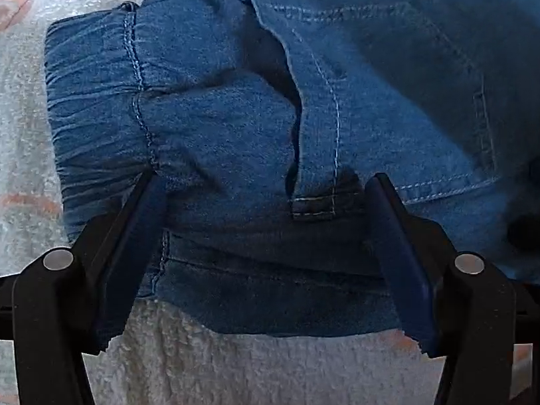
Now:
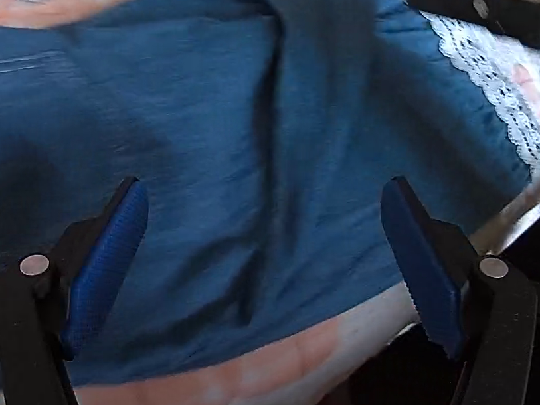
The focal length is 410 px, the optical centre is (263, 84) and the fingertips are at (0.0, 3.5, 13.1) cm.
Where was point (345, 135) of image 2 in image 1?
out of view
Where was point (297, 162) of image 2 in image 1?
out of view
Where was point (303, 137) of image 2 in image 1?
out of view
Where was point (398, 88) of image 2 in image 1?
out of view
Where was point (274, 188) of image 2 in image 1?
out of view
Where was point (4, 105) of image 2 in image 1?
[368, 47]
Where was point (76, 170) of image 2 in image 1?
[441, 110]
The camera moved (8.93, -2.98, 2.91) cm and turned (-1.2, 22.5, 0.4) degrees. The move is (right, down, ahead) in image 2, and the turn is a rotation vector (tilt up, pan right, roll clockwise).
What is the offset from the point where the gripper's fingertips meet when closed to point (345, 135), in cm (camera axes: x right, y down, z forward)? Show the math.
Match in image 1: out of view, so can't triangulate
Depth by eye ~ 22.5 cm
Right of the camera = (x - centre x) * depth / focal length = (345 - 263) * 22.5 / 410 = 4.5 cm
Down from the camera = (y - centre y) * depth / focal length = (135 - 84) * 22.5 / 410 = 2.8 cm
From the fingertips = (right, down, depth) - fingertips = (4.5, 2.8, 22.5) - (0.0, 3.5, 13.1) = (4.5, -0.7, 9.4) cm
Between the fingers? no
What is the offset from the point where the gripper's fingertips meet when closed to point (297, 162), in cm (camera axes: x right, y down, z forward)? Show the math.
Match in image 1: out of view, so can't triangulate
Depth by eye ~ 20.5 cm
Right of the camera = (x - centre x) * depth / focal length = (297 - 263) * 20.5 / 410 = 1.7 cm
Down from the camera = (y - centre y) * depth / focal length = (162 - 84) * 20.5 / 410 = 3.9 cm
From the fingertips = (right, down, depth) - fingertips = (1.7, 3.9, 20.5) - (0.0, 3.5, 13.1) = (1.7, 0.4, 7.4) cm
Between the fingers? no
